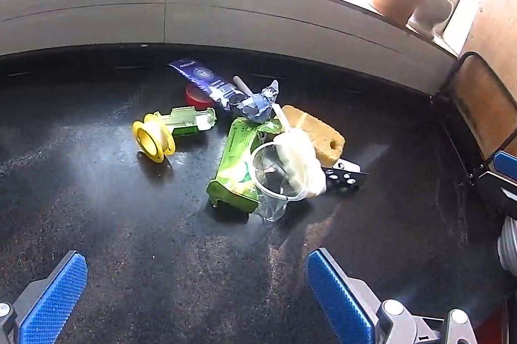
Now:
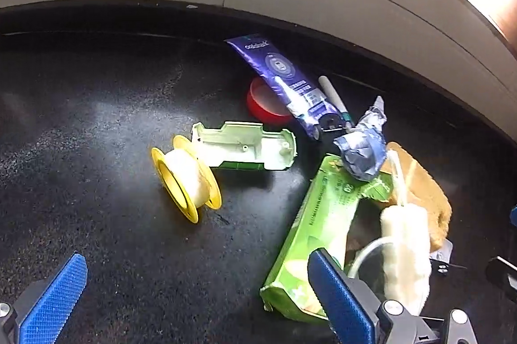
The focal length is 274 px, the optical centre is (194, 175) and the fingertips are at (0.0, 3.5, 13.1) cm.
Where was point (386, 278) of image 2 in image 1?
[288, 175]
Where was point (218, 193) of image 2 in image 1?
[173, 144]
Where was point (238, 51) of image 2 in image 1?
[176, 69]
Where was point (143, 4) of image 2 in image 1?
[110, 47]
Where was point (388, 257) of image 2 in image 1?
[283, 161]
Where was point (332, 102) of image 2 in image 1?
[240, 89]
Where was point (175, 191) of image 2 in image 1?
[149, 145]
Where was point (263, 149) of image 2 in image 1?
[197, 121]
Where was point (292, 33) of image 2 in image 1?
[213, 52]
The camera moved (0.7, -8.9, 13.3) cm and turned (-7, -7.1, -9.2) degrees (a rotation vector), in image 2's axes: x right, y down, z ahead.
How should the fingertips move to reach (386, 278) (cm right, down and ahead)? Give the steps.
Match in image 1: (288, 175)
Lens distortion: too large to triangulate
Depth: about 14.8 cm
Right of the camera: about 13.6 cm
Down from the camera: about 7.3 cm
Offset = (right, down, depth) - fingertips = (13.6, 7.3, 14.8) - (0.0, 3.5, 13.1) = (13.6, 3.8, 1.7) cm
Between the fingers? no
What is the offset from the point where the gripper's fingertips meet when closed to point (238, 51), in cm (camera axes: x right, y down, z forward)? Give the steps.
Match in image 1: (176, 69)
Lens distortion: noticeable, but triangulation still works here
With the camera's turn undone = (176, 69) rotated by (7, 7.1, 9.2) degrees = (231, 29)
Shift in y = 29 - 51 = -22 px
Pixels from centre = 29 - 175 = -146 px
Depth = (focal length * move down - pixels from centre * move ahead) / shift = (274 * (-8.9) - (-146) * 13.3) / (-22) = (-2438.6 - (-1941.8)) / (-22) = -496.8 / (-22) = 22.6 cm
Right of the camera: about 3.9 cm
Down from the camera: about -11.1 cm
Offset = (right, down, depth) - fingertips = (3.9, -11.1, 22.6) - (0.0, 3.5, 13.1) = (3.9, -14.6, 9.5) cm
Between the fingers? no
